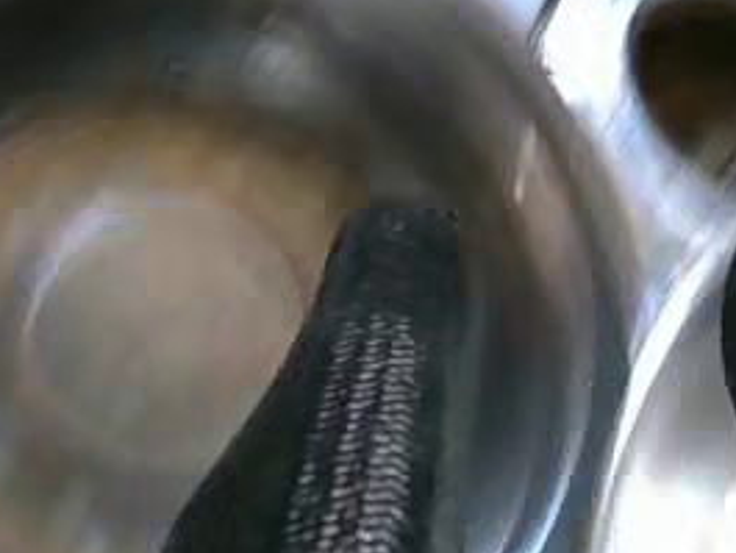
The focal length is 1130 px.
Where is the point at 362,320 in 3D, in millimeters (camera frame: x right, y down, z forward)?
(0, 3, 74)

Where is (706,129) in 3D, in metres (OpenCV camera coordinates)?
(0.083, -0.036, 0.267)

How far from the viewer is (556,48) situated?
0.859 feet

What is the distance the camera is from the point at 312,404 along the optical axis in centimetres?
6.8

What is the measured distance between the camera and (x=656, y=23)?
27.3 cm

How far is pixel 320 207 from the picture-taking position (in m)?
0.237

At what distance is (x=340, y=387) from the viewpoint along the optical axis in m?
0.069

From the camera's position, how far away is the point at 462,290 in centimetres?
8.3

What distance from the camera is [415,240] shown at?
87mm

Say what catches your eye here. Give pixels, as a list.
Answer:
- bowl (84, 304)

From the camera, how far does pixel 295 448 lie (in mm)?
66
